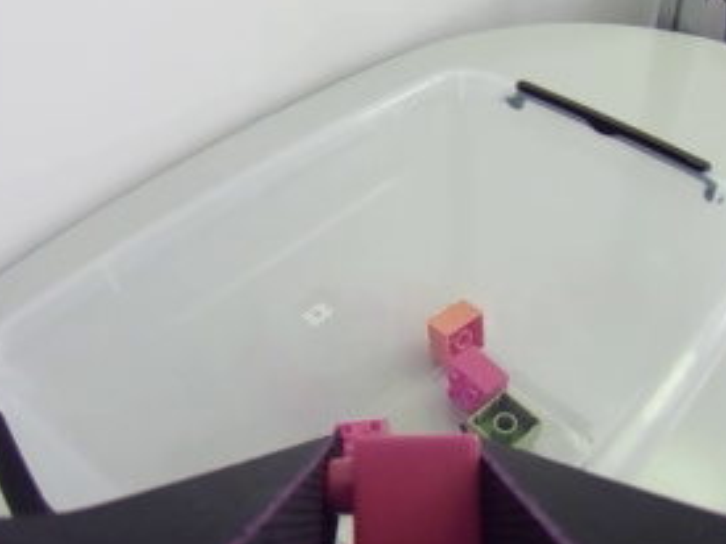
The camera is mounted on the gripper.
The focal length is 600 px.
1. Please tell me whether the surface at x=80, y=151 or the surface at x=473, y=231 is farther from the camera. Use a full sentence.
Of the surface at x=80, y=151 and the surface at x=473, y=231, the one farther from the camera is the surface at x=80, y=151.
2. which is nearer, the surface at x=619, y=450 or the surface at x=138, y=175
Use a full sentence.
Checking the surface at x=619, y=450 against the surface at x=138, y=175, the one with less depth is the surface at x=619, y=450.
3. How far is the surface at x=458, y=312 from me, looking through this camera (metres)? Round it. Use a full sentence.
Relative to the camera, the surface at x=458, y=312 sits at a depth of 0.37 meters.
